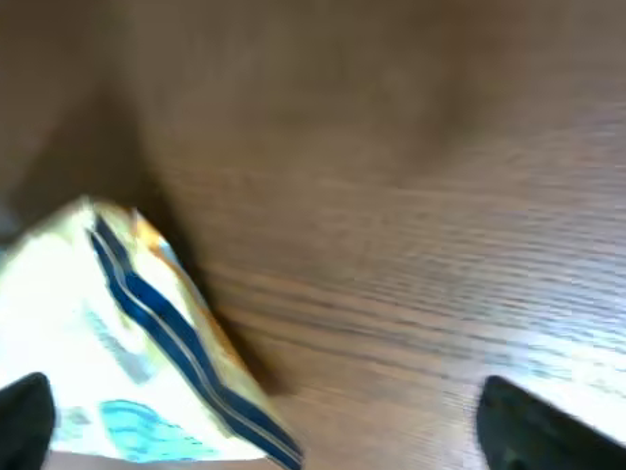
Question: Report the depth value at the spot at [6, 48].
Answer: 173 millimetres

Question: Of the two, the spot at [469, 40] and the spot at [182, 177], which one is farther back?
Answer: the spot at [182, 177]

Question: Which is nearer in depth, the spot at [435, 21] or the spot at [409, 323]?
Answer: the spot at [435, 21]

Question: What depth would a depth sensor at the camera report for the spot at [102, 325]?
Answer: 151 millimetres

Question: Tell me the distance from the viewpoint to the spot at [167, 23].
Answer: 150 millimetres

